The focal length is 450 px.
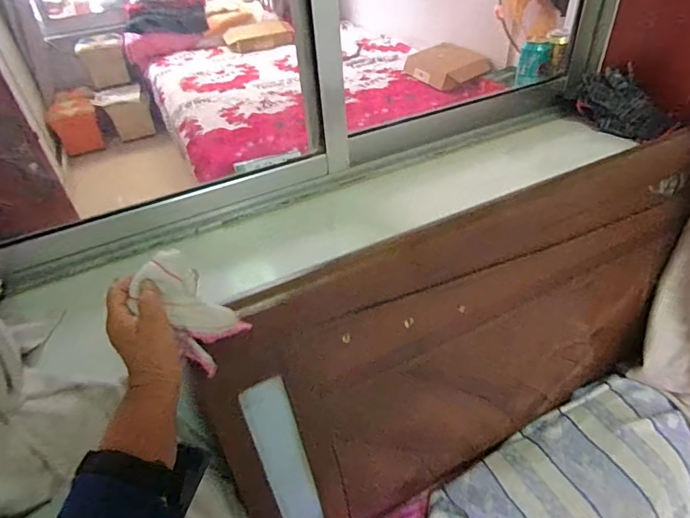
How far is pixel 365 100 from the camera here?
7.387 feet

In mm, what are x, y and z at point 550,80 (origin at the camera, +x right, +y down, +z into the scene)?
(466, -405, 1035)

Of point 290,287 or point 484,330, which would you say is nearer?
point 290,287

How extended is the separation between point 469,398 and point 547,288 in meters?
0.233

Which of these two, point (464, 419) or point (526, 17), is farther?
point (526, 17)

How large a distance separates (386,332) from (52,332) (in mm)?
462

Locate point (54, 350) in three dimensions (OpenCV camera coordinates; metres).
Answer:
(-0.386, 0.122, 0.604)

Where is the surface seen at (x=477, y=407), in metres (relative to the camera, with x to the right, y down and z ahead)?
(0.242, 0.269, 0.827)

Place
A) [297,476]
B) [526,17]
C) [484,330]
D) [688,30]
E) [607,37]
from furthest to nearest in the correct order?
[526,17], [607,37], [688,30], [484,330], [297,476]

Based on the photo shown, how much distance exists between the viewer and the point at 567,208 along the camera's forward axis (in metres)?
0.712

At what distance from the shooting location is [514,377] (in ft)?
2.727

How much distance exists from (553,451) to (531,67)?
2.629 ft

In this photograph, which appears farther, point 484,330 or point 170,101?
point 170,101

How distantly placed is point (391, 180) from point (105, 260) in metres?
0.523

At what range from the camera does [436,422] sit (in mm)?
791

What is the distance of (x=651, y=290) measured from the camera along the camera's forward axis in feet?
2.878

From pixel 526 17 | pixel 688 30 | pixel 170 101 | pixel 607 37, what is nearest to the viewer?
pixel 688 30

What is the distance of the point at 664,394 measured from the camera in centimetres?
90.8

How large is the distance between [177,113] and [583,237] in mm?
2187

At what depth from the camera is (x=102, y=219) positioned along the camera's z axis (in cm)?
72.2

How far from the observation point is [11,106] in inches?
35.40

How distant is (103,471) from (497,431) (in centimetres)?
75.6

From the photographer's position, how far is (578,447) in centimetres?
84.9
